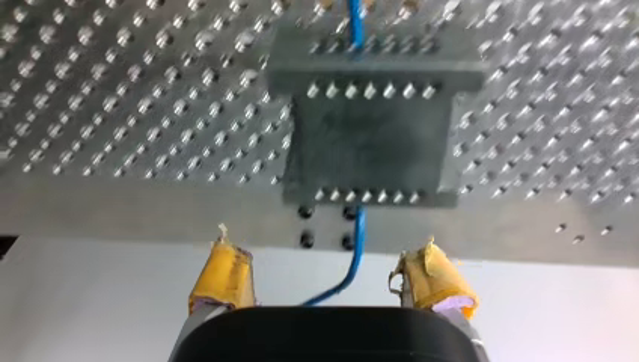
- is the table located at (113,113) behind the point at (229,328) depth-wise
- Yes.
